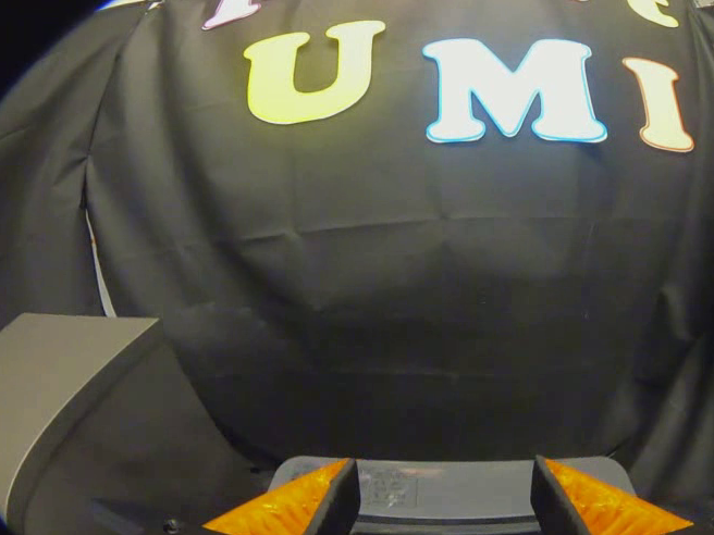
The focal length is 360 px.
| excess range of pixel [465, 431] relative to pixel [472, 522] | 0.575 m |
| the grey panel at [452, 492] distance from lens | 0.256 m |
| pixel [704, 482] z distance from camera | 0.394 m |
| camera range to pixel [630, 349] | 0.675 m |
